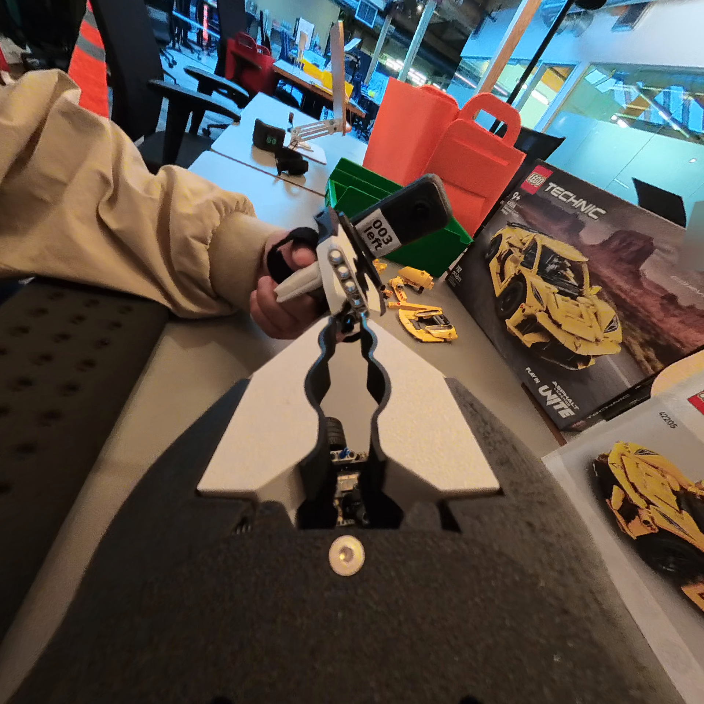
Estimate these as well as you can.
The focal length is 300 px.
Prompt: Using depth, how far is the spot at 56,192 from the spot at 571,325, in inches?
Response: Roughly 23.6 in

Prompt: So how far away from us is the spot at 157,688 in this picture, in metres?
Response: Roughly 0.037 m

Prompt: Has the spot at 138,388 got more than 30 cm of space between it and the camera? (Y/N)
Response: N

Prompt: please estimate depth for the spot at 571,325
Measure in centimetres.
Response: Roughly 43.3 cm

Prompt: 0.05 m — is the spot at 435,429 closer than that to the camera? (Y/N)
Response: N

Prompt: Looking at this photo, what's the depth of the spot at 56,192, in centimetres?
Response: Roughly 23.8 cm

